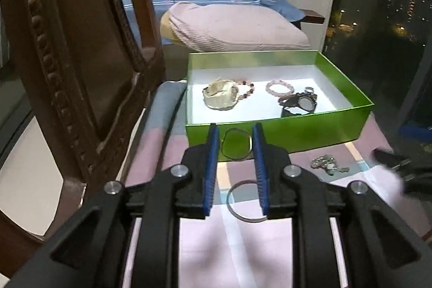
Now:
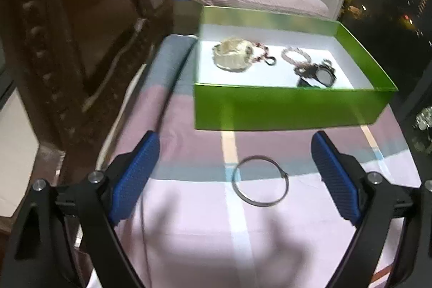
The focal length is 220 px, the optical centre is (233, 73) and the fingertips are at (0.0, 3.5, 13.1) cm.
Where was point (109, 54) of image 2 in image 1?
[113, 106]
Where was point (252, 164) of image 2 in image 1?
[243, 188]
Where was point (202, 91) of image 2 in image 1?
[195, 130]
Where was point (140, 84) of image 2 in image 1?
[141, 128]
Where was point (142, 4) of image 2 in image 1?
[136, 59]
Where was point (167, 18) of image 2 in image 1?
[160, 67]
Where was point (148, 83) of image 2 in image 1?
[147, 127]
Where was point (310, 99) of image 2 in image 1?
[294, 126]
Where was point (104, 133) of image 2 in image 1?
[116, 169]
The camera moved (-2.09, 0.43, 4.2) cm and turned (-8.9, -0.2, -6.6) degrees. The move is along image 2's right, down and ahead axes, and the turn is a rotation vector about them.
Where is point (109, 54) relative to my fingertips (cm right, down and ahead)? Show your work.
In image 1: (113, 106)
Lens distortion: too large to triangulate
Estimated depth ≈ 17.1 cm
Right of the camera ≈ -11.0 cm
Down from the camera ≈ -1.7 cm
Offset = (right, down, depth) - fingertips = (-11.0, -1.7, 17.1) - (0.0, 3.5, 13.1) = (-11.0, -5.2, 4.0) cm
Between the fingers? no
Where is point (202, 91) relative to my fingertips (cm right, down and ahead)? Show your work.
In image 1: (195, 130)
Lens distortion: too large to triangulate
Estimated depth ≈ 21.4 cm
Right of the camera = (x - centre x) × depth / focal length = (202 - 233) × 21.4 / 220 = -3.0 cm
Down from the camera = (y - centre y) × depth / focal length = (91 - 73) × 21.4 / 220 = 1.8 cm
Offset = (right, down, depth) - fingertips = (-3.0, 1.8, 21.4) - (0.0, 3.5, 13.1) = (-3.0, -1.7, 8.3) cm
Between the fingers? no
